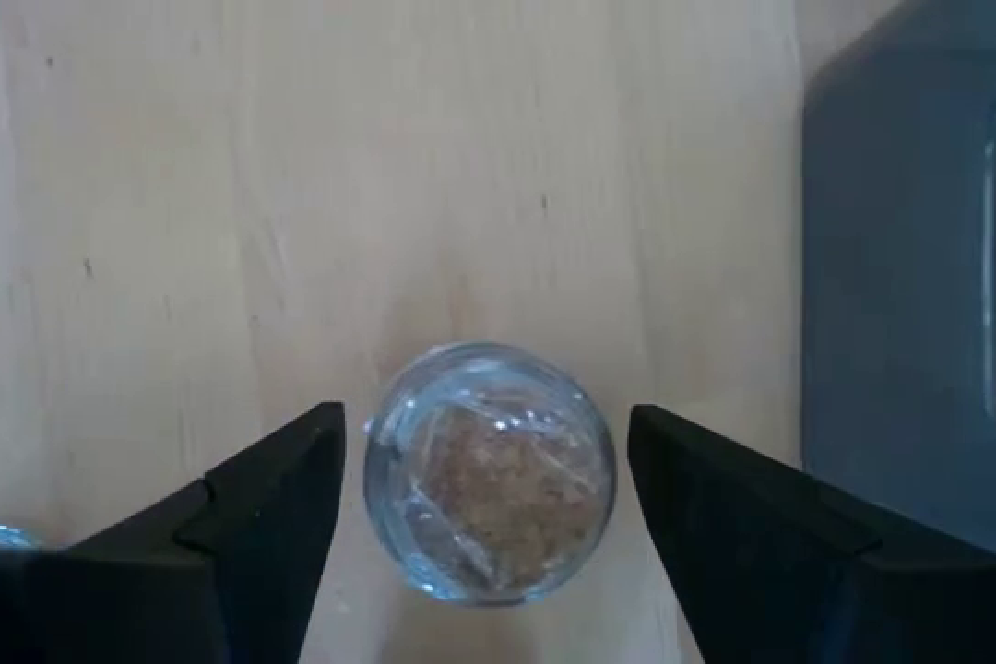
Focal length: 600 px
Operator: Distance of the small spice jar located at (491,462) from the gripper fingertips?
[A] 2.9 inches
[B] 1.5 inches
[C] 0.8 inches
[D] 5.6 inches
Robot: [C] 0.8 inches
